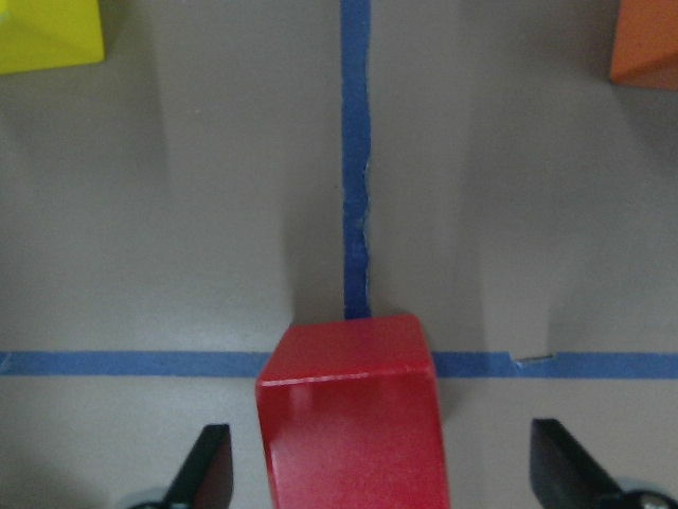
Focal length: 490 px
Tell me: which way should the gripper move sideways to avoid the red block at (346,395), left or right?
Right

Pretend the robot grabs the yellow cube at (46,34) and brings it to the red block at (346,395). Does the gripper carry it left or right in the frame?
Right

